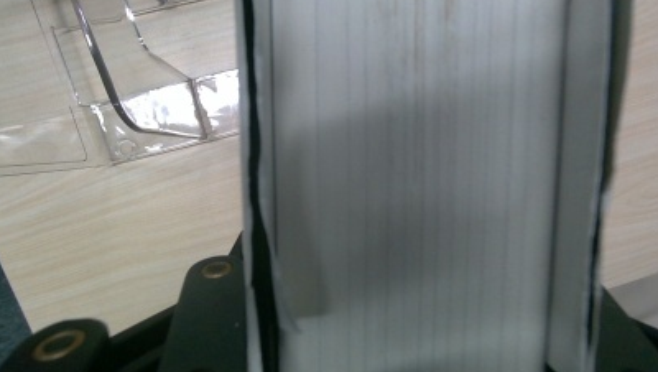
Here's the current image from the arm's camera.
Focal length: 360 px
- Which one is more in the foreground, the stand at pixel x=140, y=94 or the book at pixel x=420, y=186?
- the book
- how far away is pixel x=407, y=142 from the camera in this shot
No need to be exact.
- approximately 56 millimetres
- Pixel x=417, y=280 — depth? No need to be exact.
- approximately 59 millimetres
